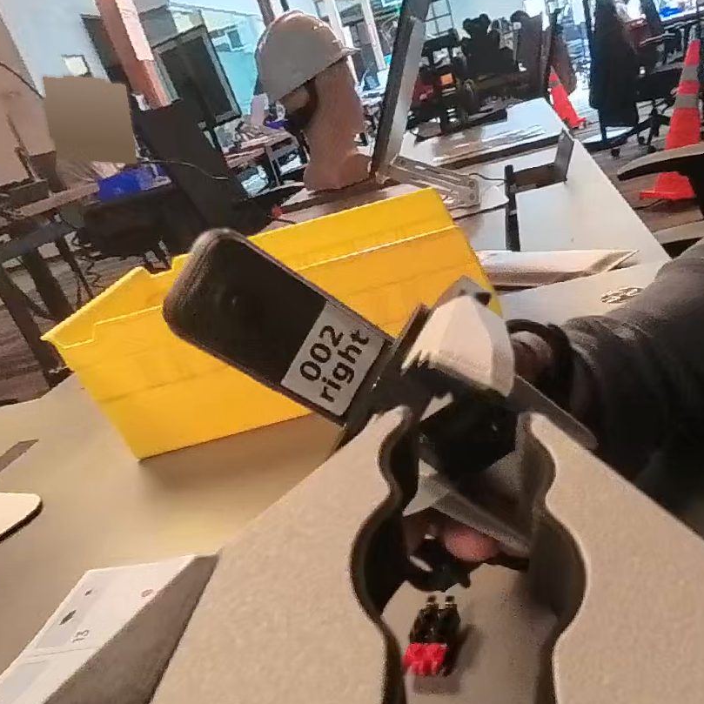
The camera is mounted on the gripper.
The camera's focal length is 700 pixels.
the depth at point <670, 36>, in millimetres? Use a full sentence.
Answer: The distance between the lens and point <670, 36> is 4563 millimetres.
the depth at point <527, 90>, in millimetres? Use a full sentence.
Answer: The distance between the lens and point <527, 90> is 3747 millimetres.
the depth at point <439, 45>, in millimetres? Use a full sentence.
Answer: The distance between the lens and point <439, 45> is 3191 millimetres.
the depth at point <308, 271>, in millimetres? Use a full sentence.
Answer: The distance between the lens and point <308, 271> is 483 millimetres.
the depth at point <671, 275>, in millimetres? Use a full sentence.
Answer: The distance between the lens and point <671, 275> is 356 millimetres.
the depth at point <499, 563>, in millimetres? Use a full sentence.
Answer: The distance between the lens and point <499, 563> is 277 millimetres.
